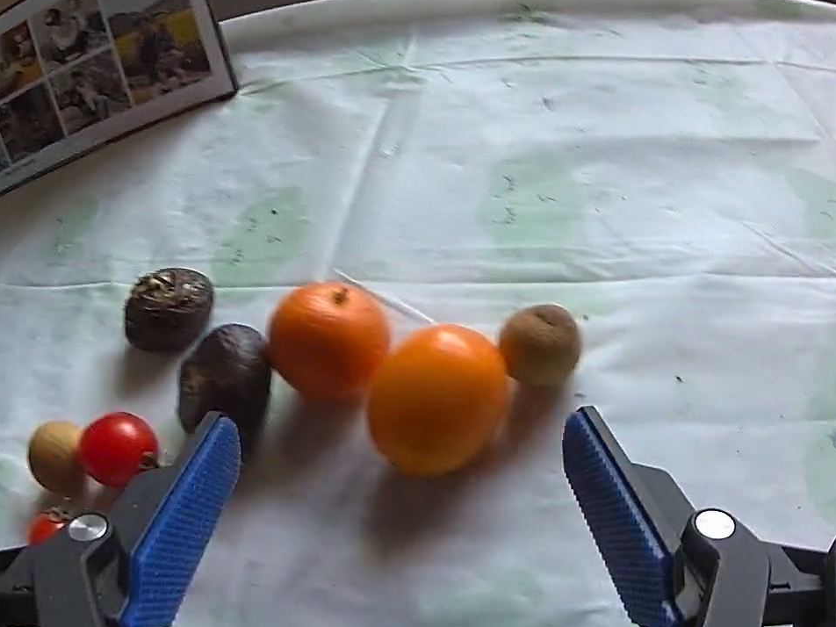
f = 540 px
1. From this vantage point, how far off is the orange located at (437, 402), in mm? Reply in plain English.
The orange located at (437, 402) is at a depth of 138mm.
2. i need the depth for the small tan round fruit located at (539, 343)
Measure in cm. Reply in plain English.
Measured from the camera, the small tan round fruit located at (539, 343) is 15.3cm away.
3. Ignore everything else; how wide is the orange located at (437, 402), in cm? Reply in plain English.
To grasp the orange located at (437, 402), the gripper must open about 4.3cm.
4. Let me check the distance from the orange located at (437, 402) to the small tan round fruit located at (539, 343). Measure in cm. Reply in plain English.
From the orange located at (437, 402) to the small tan round fruit located at (539, 343) it is 3.7cm.
